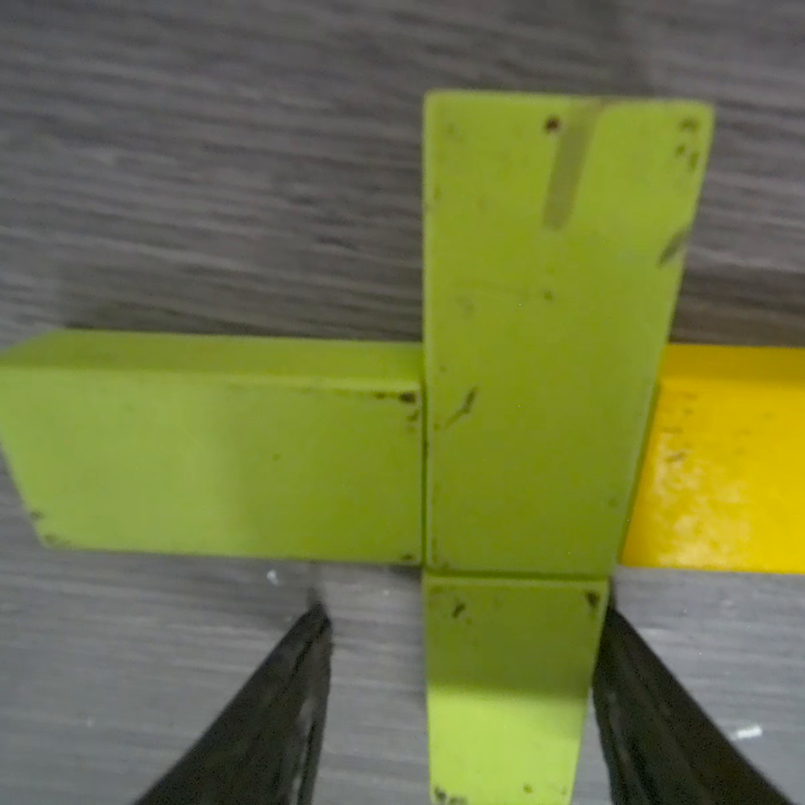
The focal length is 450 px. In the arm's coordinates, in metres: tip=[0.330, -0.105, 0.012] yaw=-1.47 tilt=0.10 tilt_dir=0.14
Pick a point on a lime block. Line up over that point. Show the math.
Lime block: pixel (510, 683)
Going straight down, the gripper lands at: (452, 641)
Gap right in the image ≈ 0.010 m
Gap up in the image ≈ 0.010 m, after correcting for the viewing angle (in raw pixels, the point is below the landing spot)
Image right, in the arm's axes = (cos(yaw), sin(yaw)) = (cos(-1.47), sin(-1.47)) = (0.101, -0.995)
Image up, in the arm's axes = (-sin(yaw), cos(yaw)) = (0.995, 0.101)
Move = gap right × image right + gap up × image up = 0.010 × (0.101, -0.995) + 0.010 × (0.995, 0.101) = (0.011, -0.009) m
Goal = tip + move = (0.330, -0.105) + (0.011, -0.009) = (0.341, -0.114) m
Length of the move = √(0.011² + (-0.009)²) = 0.014 m
Lined up already (within 0.02 m)? 0.014 < 0.02, so yes
